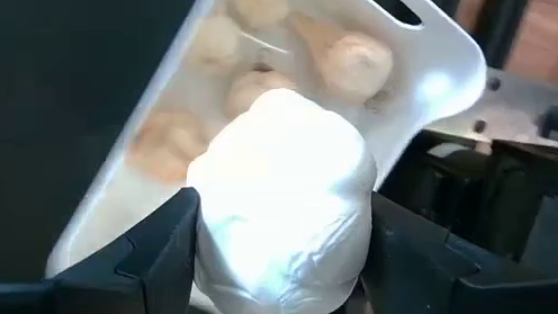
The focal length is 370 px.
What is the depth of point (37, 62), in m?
0.226
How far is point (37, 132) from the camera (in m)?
0.237
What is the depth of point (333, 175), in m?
0.085
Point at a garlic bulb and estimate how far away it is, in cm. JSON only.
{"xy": [353, 57], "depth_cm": 19.6}
